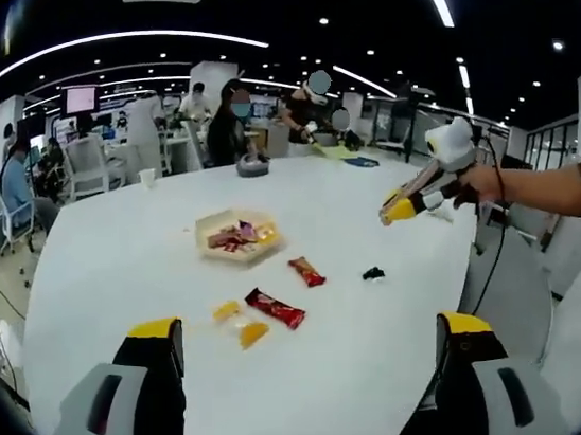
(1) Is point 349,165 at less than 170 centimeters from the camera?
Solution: yes
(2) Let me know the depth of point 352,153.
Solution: 145.1 centimeters
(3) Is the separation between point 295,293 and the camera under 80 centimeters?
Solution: yes
